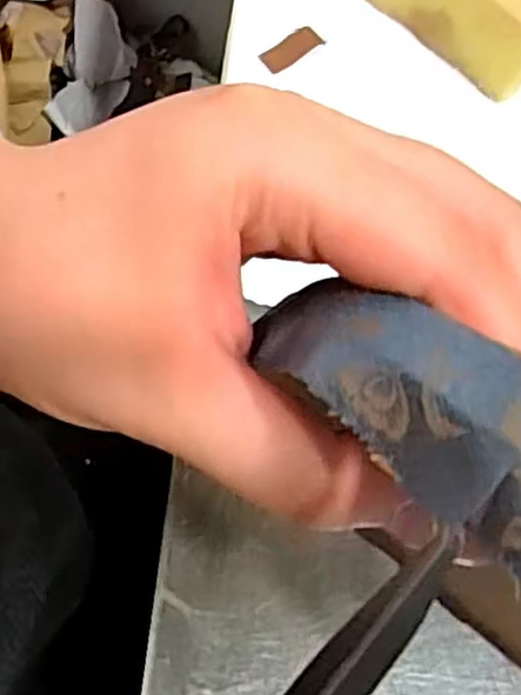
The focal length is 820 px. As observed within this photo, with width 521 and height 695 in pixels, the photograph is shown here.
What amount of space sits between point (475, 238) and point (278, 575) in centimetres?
19.5

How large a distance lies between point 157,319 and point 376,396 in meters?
0.04

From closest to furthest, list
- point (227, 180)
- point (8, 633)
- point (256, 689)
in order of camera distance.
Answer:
point (227, 180) → point (256, 689) → point (8, 633)

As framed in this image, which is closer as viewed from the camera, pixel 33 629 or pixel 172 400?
pixel 172 400

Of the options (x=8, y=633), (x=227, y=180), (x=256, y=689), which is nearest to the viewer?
(x=227, y=180)

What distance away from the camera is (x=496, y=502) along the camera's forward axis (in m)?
0.12

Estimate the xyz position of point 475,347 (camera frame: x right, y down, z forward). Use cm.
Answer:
(3.4, 0.0, 13.3)

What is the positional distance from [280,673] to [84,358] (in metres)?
0.19

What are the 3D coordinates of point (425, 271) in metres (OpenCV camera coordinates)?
(0.028, -0.013, 0.140)

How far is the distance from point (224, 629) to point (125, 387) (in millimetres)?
176

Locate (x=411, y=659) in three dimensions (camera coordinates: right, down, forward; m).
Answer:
(0.052, 0.109, 0.309)

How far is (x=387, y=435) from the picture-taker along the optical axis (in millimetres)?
135

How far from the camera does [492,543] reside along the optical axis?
4.69 inches

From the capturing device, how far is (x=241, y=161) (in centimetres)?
14.2

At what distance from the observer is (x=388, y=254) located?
14.0 centimetres

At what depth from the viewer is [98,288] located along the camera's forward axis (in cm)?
15.0

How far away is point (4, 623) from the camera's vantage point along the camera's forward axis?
345mm

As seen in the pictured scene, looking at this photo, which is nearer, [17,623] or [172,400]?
[172,400]

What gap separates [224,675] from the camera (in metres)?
0.30

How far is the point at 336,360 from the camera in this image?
142 millimetres

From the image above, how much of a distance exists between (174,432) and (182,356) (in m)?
0.01

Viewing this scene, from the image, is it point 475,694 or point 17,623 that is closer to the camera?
point 475,694

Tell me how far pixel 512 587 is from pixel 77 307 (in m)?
0.09
